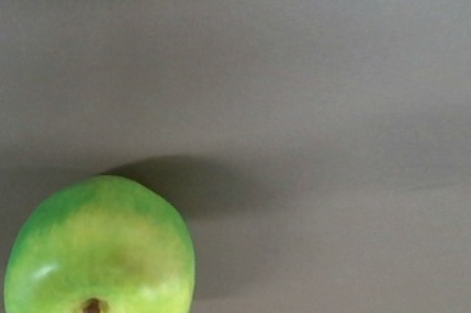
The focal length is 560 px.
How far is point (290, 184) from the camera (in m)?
0.259
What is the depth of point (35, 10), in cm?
23.5
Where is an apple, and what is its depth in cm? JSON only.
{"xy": [99, 269], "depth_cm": 21.1}
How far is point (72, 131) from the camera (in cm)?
25.5
